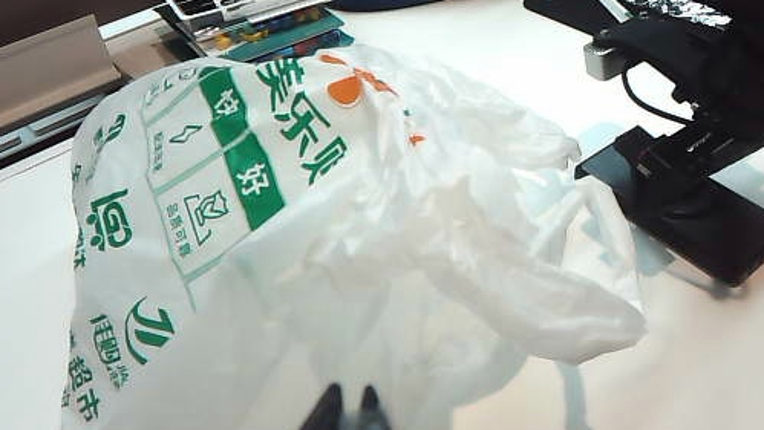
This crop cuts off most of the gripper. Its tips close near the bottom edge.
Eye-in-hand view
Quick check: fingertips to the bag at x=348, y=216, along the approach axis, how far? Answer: 0.155 metres along the approach axis.
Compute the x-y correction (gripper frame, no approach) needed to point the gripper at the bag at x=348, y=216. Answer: It's 0.019 metres left and 0.079 metres down in the gripper's frame.
